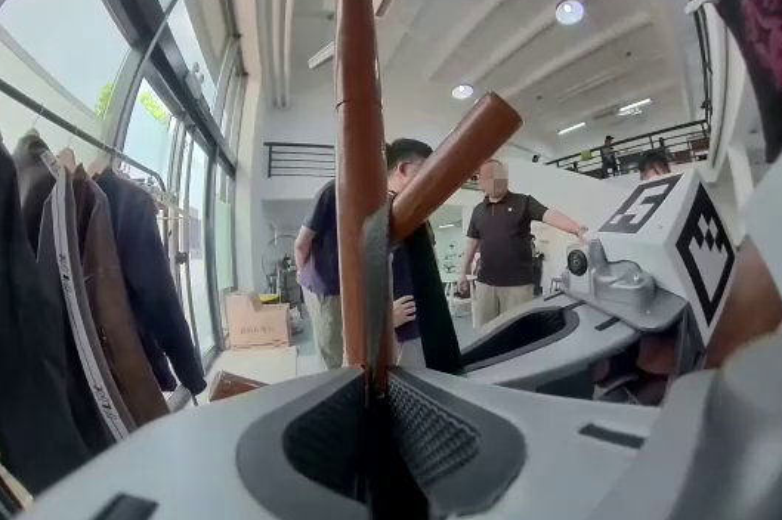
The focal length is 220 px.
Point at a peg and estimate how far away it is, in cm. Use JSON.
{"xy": [463, 157], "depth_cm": 7.4}
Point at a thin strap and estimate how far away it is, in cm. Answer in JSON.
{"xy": [430, 315], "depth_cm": 11.4}
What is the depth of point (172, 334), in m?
0.52
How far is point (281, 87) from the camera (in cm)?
389.1
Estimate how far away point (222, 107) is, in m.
2.28
